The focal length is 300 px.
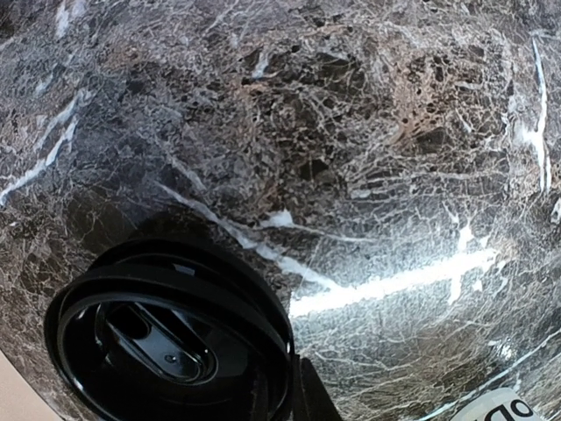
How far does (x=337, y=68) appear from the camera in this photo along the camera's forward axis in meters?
0.095

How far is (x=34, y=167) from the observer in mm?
107

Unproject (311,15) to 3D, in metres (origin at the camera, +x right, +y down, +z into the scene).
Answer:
(0.013, -0.069, 0.089)

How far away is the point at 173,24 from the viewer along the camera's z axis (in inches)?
3.58

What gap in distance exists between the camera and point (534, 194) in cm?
10.3

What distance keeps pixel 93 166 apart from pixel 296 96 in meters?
0.084

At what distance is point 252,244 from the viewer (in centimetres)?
11.3

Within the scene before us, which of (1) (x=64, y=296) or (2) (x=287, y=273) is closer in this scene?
(1) (x=64, y=296)

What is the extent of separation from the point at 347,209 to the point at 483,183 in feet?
0.200

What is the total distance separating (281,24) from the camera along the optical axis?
91 mm

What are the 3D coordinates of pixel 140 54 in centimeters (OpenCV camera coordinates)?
(-4.9, -5.8, 9.4)

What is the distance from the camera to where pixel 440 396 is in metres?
0.139

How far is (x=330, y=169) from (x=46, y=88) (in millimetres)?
126

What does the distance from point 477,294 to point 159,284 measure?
0.137 metres

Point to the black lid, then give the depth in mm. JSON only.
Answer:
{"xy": [166, 341], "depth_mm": 98}

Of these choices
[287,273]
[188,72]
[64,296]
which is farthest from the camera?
[287,273]

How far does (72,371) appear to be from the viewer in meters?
0.084

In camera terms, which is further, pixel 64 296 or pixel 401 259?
pixel 401 259
